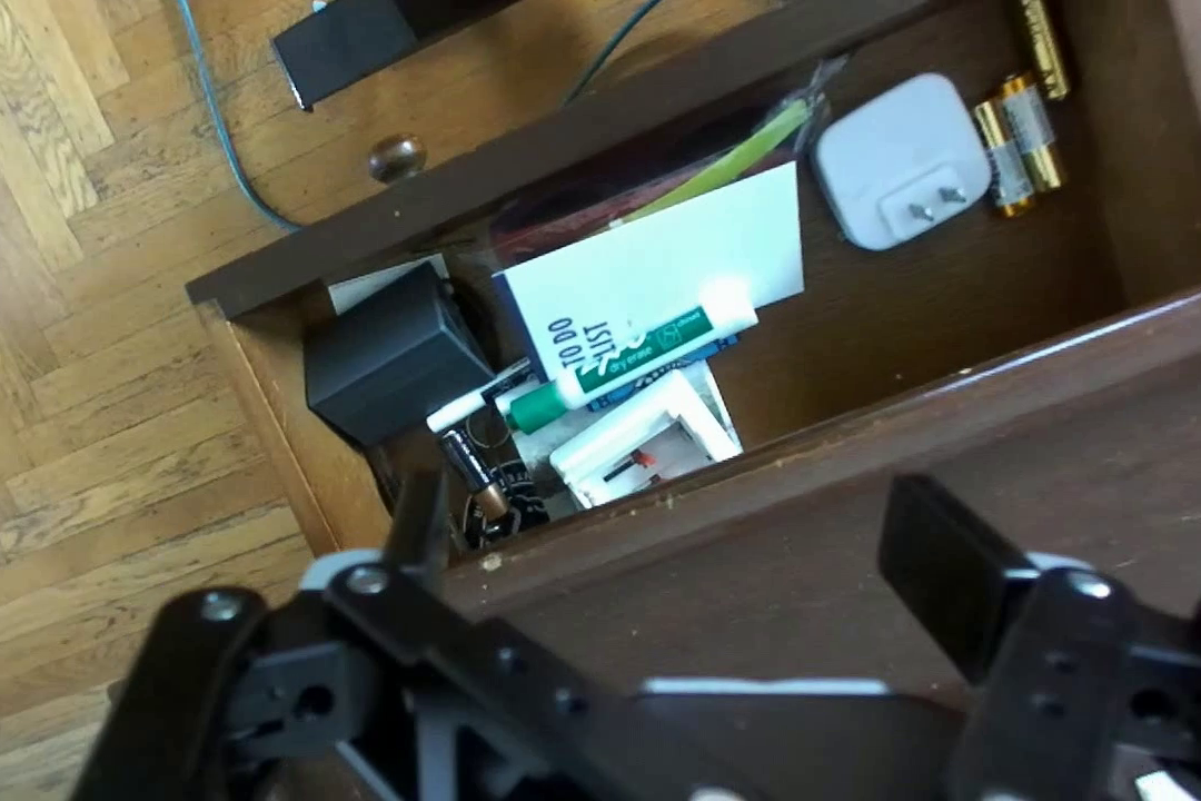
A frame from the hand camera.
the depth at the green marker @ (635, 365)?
360 mm
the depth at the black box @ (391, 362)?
357 mm
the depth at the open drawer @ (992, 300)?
358 mm
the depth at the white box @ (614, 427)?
359 mm
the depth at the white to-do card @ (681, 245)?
335 mm
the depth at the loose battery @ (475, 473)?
393 mm
